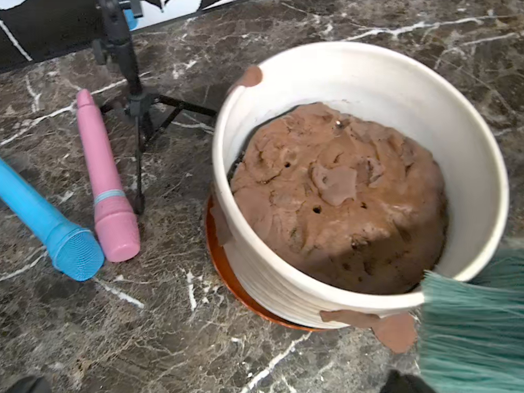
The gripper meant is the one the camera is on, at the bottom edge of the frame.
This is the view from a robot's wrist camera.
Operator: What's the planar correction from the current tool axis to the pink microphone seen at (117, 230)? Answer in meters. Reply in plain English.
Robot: The in-plane displacement from the gripper axis to the pink microphone seen at (117, 230) amounts to 0.105 m to the left and 0.110 m down.
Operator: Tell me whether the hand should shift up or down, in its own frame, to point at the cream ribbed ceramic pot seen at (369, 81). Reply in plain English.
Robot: To aim directly at the cream ribbed ceramic pot seen at (369, 81), the end effector must shift, in its own frame, up.
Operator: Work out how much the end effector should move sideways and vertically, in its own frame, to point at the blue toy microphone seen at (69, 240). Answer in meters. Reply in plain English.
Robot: The alignment correction needed for the blue toy microphone seen at (69, 240) in the gripper's frame is 0.153 m to the left and 0.115 m down.
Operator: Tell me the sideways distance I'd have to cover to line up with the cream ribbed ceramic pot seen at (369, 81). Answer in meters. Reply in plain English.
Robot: Taken left-right from the claw, the cream ribbed ceramic pot seen at (369, 81) is located 0.137 m to the right.
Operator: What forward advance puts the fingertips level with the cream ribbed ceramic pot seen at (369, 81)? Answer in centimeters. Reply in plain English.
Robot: Along where the gripper points, the separation between its tips and the cream ribbed ceramic pot seen at (369, 81) is 26.1 cm.
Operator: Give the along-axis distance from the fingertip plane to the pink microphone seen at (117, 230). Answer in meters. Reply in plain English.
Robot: The pink microphone seen at (117, 230) lies ahead of the gripper tips, along the gripper axis, by 0.250 m.
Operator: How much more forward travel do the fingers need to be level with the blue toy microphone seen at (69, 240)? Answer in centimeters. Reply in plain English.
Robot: In the gripper's forward direction, the gap from the tips to the blue toy microphone seen at (69, 240) measures 23.9 cm.
